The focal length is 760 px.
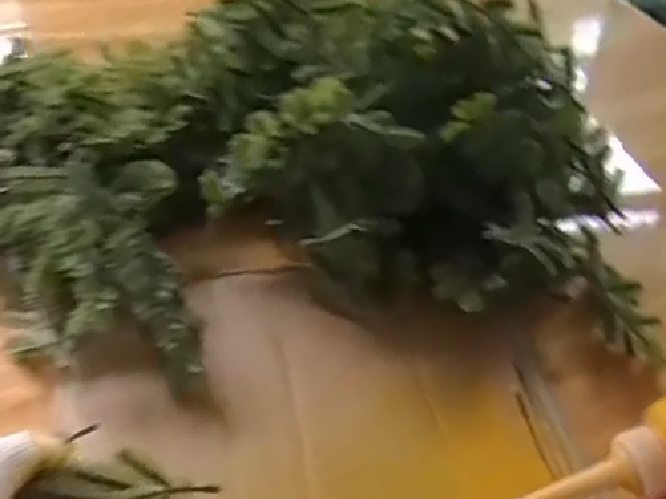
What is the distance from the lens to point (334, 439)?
0.407m

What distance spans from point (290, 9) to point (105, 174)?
0.166 metres

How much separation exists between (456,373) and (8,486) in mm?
243

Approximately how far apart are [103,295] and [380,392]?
16.0cm

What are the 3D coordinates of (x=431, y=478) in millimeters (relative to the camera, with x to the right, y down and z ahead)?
(52, 120, 394)

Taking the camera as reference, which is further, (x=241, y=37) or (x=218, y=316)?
(x=241, y=37)

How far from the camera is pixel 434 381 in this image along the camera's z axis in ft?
1.432

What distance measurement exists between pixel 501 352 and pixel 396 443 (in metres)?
0.096

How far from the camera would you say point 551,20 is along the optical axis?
916mm

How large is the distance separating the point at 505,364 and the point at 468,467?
0.077 metres

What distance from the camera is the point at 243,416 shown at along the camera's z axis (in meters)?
0.410

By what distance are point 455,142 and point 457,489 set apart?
20.4cm

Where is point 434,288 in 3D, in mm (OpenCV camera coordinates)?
(59, 23, 438)

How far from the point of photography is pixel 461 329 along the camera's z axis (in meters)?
0.462

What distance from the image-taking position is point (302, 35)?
0.508 m

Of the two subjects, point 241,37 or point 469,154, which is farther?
point 241,37

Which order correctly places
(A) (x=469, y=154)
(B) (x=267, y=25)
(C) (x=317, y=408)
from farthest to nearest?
(B) (x=267, y=25), (A) (x=469, y=154), (C) (x=317, y=408)

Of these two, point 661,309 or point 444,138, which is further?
point 661,309

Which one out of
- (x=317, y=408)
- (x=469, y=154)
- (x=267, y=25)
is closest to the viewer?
(x=317, y=408)

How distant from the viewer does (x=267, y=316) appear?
0.460 meters

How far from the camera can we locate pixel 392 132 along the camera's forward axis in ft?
1.439

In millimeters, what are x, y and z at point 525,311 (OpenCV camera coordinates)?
(123, 39, 478)

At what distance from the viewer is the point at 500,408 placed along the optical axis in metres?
0.431
